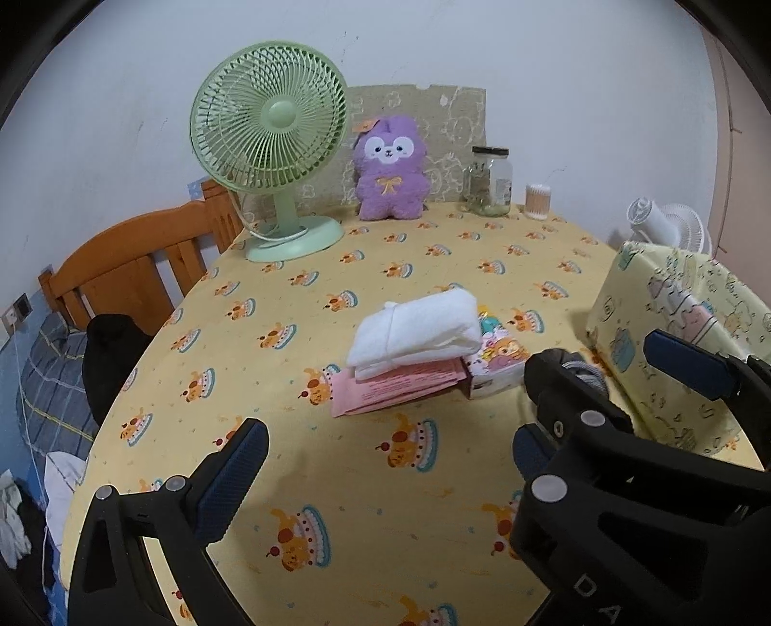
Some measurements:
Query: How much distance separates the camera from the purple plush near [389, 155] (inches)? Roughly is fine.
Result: roughly 18 in
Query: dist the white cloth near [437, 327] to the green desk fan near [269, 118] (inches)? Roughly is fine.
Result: roughly 12 in
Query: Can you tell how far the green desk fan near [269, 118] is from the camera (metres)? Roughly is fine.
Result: roughly 0.26 m
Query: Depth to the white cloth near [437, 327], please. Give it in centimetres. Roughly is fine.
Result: roughly 17 cm
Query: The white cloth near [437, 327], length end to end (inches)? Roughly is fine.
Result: roughly 3 in
